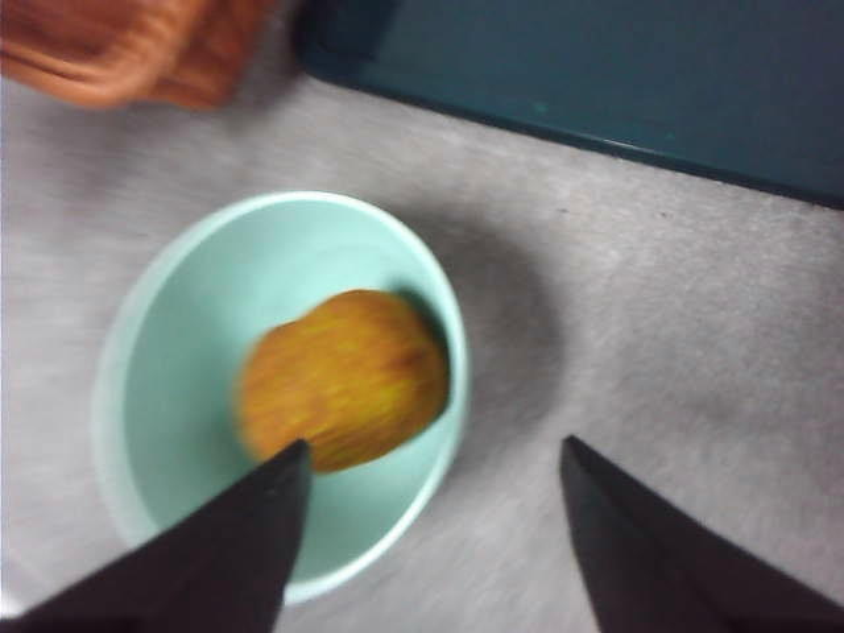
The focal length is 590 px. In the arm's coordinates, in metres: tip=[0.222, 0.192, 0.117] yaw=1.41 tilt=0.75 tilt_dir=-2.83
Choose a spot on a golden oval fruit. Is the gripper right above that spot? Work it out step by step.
Golden oval fruit: at (346, 380)
Spot straight below the gripper: (535, 471)
Error right in the image ≈ -0.045 m
Error up in the image ≈ 0.025 m
Image right, in the arm's axes = (cos(yaw), sin(yaw)) = (cos(1.41), sin(1.41)) = (0.160, 0.987)
Image up, in the arm's axes = (-sin(yaw), cos(yaw)) = (-0.987, 0.160)
Move = error right · image right + error up · image up = -0.045 · (0.160, 0.987) + 0.025 · (-0.987, 0.160) = (-0.032, -0.040) m
Goal = tip + move = (0.222, 0.192) + (-0.032, -0.040) = (0.190, 0.152) m
Distance to move = √((-0.032)² + (-0.040)²) = 0.051 m
Lined up (within 0.02 m)? 0.051 ≥ 0.02, so no
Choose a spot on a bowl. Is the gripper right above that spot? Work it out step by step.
Bowl: at (173, 358)
Spot straight below the gripper: (535, 471)
Error right in the image ≈ -0.112 m
Error up in the image ≈ 0.036 m
Image right, in the arm's axes = (cos(yaw), sin(yaw)) = (cos(1.41), sin(1.41)) = (0.160, 0.987)
Image up, in the arm's axes = (-sin(yaw), cos(yaw)) = (-0.987, 0.160)
Move = error right · image right + error up · image up = -0.112 · (0.160, 0.987) + 0.036 · (-0.987, 0.160) = (-0.053, -0.105) m
Goal = tip + move = (0.222, 0.192) + (-0.053, -0.105) = (0.169, 0.087) m
Distance to move = √((-0.053)² + (-0.105)²) = 0.118 m
Lined up (within 0.02 m)? 0.118 ≥ 0.02, so no
